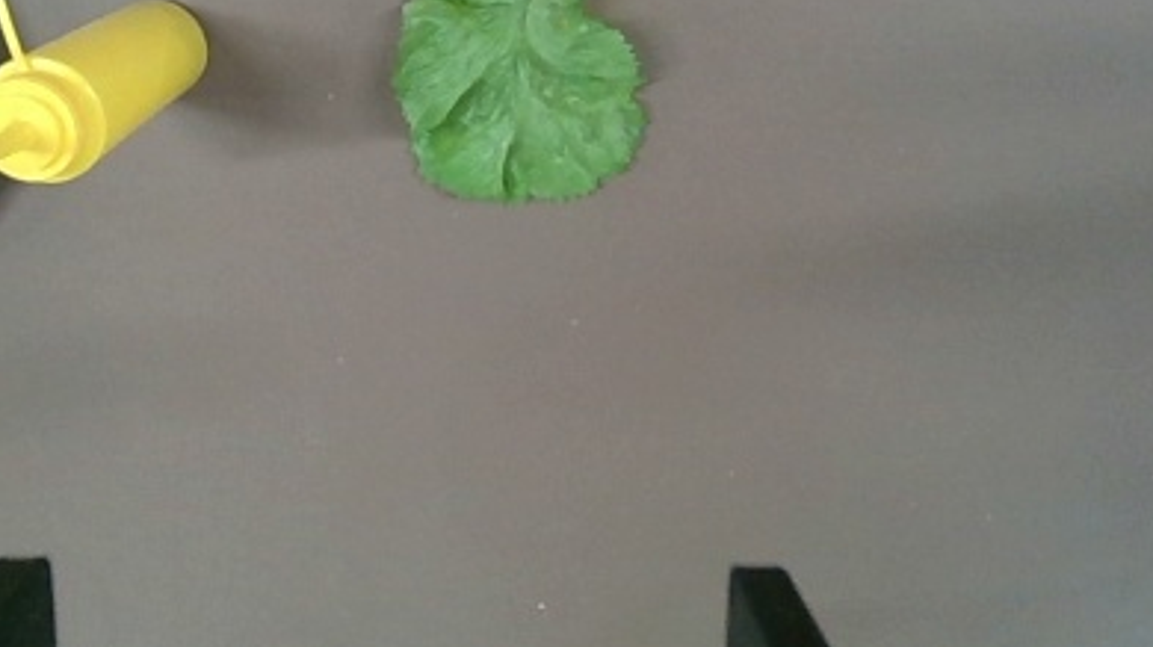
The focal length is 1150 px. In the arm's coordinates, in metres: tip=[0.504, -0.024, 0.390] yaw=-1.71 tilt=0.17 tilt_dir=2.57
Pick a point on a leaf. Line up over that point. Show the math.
Leaf: at (512, 81)
Going straight down, the gripper lands at: (502, 88)
Gap right in the picture ≈ 0.006 m
Gap up in the picture ≈ 0.003 m
Picture right, in the arm's axes = (cos(yaw), sin(yaw)) = (cos(-1.71), sin(-1.71)) = (-0.139, -0.990)
Picture up, in the arm's axes = (-sin(yaw), cos(yaw)) = (0.990, -0.139)
Move = gap right × picture right + gap up × picture up = 0.006 × (-0.139, -0.990) + 0.003 × (0.990, -0.139) = (0.002, -0.006) m
New position = tip + move = (0.504, -0.024) + (0.002, -0.006) = (0.506, -0.030) m
Length of the move = √(0.002² + (-0.006)²) = 0.006 m
Already lined up (within 0.02 m)? 0.006 < 0.02, so yes
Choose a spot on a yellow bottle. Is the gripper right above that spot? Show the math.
Yellow bottle: at (66, 98)
Going straight down, the gripper lands at: (502, 88)
Gap right in the picture ≈ -0.149 m
Gap up in the picture ≈ 0.023 m
Picture right, in the arm's axes = (cos(yaw), sin(yaw)) = (cos(-1.71), sin(-1.71)) = (-0.139, -0.990)
Picture up, in the arm's axes = (-sin(yaw), cos(yaw)) = (0.990, -0.139)
Move = gap right × picture right + gap up × picture up = -0.149 × (-0.139, -0.990) + 0.023 × (0.990, -0.139) = (0.043, 0.144) m
New position = tip + move = (0.504, -0.024) + (0.043, 0.144) = (0.547, 0.120) m
Length of the move = √(0.043² + 0.144²) = 0.150 m
Lined up (within 0.02 m)? 0.150 ≥ 0.02, so no
